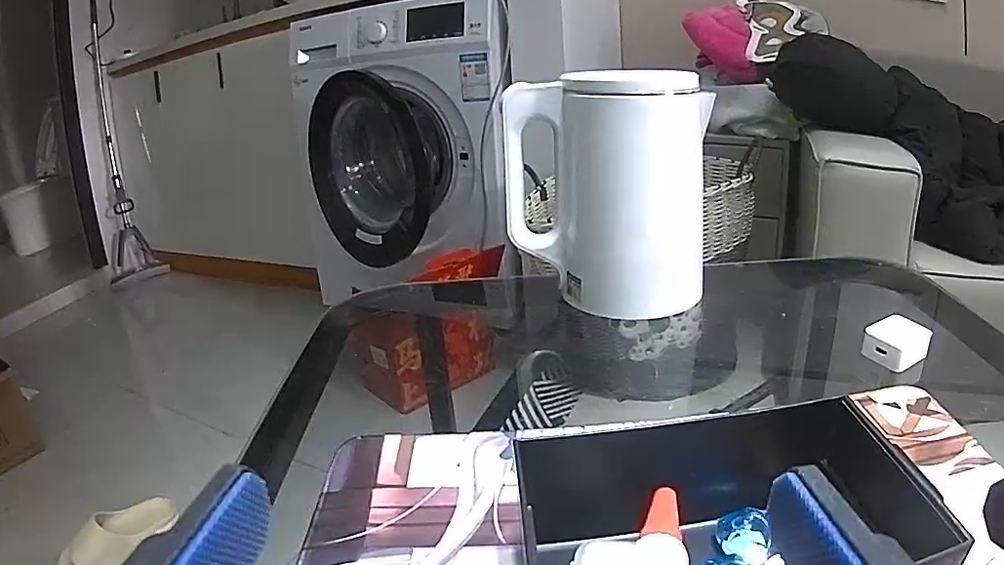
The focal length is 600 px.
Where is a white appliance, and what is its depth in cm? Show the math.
Pixel: (622, 243)
Endpoints: (604, 316), (608, 70)
Size in the image = sqrt((608 - 604)^2 + (316 - 70)^2) = 246 px
True size: about 22.8 cm
Depth = focal length * true size / size in the image = 600 * 22.8 / 246 = 55.6 cm
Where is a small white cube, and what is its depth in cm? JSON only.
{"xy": [894, 340], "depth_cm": 43.6}
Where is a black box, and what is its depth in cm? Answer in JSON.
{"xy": [584, 485], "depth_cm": 28.4}
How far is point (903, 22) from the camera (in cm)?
129.8
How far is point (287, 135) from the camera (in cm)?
166.5
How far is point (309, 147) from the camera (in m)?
1.48
